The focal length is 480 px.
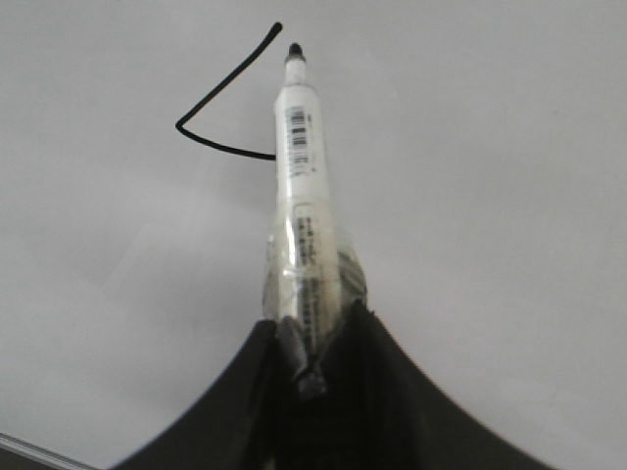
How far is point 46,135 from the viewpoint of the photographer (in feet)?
0.800

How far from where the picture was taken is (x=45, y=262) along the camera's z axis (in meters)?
0.282

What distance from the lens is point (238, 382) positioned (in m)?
0.085

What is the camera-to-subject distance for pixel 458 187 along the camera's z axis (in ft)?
0.693

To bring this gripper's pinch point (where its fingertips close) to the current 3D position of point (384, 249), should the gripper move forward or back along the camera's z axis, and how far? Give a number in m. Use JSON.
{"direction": "forward", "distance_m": 0.115}

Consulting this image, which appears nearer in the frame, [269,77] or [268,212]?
[269,77]

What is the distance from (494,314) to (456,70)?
11.7cm

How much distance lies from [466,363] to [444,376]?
15 mm

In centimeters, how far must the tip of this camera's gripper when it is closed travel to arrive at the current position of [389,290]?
13.0

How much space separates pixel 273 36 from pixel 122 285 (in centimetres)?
16.5

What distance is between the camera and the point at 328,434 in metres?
0.086

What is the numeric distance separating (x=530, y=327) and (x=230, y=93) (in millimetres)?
178

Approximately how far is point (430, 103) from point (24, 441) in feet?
1.277

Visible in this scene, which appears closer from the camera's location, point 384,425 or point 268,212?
point 384,425

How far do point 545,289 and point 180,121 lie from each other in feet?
0.607

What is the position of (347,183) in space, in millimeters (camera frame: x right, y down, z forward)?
(17, -18, 221)

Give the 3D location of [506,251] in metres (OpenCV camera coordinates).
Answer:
(0.088, 0.012, 0.219)

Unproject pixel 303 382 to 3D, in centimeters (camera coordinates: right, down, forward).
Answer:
(-0.1, 2.8, 8.5)

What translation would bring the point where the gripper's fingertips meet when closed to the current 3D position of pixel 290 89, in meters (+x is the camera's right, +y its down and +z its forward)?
(-0.008, -0.069, 0.016)

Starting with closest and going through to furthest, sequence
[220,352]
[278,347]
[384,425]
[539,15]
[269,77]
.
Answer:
[384,425], [278,347], [539,15], [269,77], [220,352]

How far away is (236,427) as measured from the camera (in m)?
0.071

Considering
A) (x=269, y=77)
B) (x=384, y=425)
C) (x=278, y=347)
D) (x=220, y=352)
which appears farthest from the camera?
(x=220, y=352)

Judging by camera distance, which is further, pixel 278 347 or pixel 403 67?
pixel 403 67

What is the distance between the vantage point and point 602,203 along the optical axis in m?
0.202

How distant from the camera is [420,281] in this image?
0.235 metres

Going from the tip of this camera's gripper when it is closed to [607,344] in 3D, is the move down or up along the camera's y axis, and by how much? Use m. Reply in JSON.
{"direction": "down", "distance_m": 0.024}

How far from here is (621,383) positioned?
0.235 m
